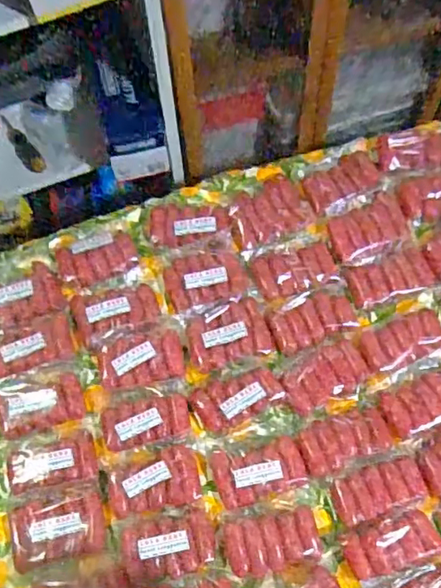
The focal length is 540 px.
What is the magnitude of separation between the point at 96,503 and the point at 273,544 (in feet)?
0.85

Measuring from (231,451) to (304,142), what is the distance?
2.608ft

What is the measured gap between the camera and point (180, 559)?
695 mm

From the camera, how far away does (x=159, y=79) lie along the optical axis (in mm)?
1062

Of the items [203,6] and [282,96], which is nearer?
[203,6]

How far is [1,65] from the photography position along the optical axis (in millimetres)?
1131

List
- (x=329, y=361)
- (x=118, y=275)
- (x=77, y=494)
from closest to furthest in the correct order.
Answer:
(x=77, y=494), (x=329, y=361), (x=118, y=275)

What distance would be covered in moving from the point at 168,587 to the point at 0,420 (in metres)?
0.35

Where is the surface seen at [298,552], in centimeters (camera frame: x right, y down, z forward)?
(11.0, 36.1, 70.1)

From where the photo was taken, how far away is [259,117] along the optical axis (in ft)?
4.10

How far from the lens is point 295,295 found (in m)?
0.90

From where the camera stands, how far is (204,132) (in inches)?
48.69

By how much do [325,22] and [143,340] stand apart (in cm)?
67.6

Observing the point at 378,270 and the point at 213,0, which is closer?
the point at 378,270

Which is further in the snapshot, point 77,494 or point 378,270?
point 378,270

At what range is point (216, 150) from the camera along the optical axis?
1274 millimetres

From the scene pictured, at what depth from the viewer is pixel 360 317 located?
34.46 inches

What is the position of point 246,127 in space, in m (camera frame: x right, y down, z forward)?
(0.056, -0.337, 1.271)

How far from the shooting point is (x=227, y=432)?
791 millimetres

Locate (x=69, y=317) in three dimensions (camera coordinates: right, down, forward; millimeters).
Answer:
(-242, 43, 883)

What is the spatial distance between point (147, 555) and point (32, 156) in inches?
34.26

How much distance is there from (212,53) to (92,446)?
0.74 m

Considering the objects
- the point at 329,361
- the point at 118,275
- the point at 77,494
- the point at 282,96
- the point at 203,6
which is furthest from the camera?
the point at 282,96
